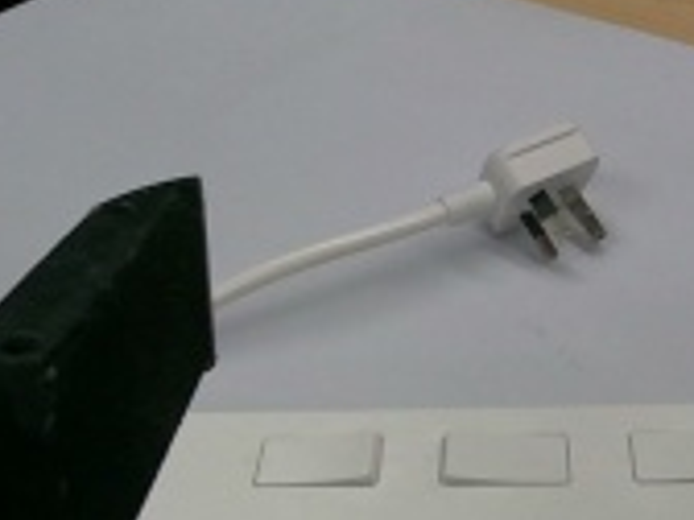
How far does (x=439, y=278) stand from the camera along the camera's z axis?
0.964 feet

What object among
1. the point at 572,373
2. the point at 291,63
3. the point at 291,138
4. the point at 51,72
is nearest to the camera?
the point at 572,373

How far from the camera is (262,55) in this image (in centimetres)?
42.5

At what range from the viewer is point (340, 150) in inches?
13.99

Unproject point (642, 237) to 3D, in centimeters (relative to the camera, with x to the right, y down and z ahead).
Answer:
(9.8, -0.7, 29.2)

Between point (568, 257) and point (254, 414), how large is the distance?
118mm

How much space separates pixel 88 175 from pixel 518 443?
22.8 centimetres

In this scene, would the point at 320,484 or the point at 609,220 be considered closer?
the point at 320,484

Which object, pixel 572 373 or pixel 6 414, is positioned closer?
pixel 6 414

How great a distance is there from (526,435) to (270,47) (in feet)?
0.88

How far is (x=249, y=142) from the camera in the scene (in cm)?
37.1

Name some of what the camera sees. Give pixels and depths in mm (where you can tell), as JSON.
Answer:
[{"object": "thin white cord", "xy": [336, 245]}, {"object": "white plug", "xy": [543, 183], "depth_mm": 278}]

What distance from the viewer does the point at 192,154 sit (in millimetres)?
370

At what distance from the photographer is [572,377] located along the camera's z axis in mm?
255

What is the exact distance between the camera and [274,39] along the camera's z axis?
1.426ft

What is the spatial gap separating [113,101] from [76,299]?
352 millimetres

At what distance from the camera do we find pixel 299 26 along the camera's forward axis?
44.1 centimetres

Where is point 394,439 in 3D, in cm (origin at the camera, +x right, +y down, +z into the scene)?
(1.2, 4.3, 22.0)
